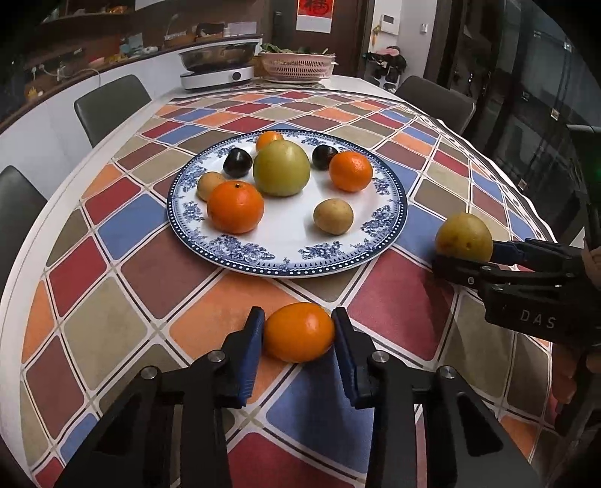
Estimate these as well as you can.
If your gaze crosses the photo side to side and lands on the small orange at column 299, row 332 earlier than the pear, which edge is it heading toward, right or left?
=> right
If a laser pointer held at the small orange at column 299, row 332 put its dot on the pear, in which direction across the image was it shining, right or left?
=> right
